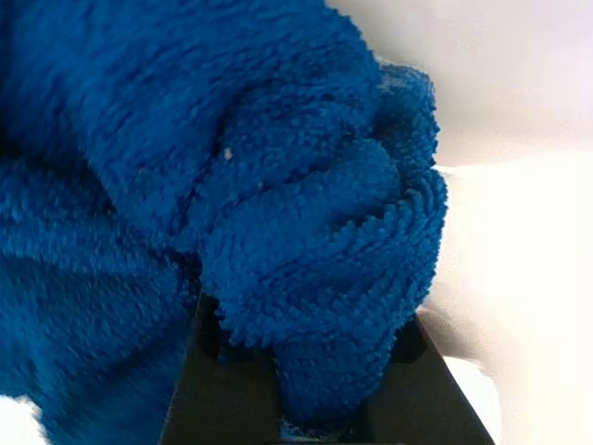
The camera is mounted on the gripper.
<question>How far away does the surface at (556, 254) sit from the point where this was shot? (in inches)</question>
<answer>6.7 inches.</answer>
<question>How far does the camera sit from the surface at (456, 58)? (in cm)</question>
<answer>16.5 centimetres.</answer>
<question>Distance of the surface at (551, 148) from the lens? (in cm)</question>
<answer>16.9 centimetres.</answer>
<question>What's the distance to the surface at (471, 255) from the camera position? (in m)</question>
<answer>0.170 metres.</answer>
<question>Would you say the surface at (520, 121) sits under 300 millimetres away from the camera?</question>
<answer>Yes.</answer>
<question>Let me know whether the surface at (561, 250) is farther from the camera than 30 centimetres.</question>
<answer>No.</answer>
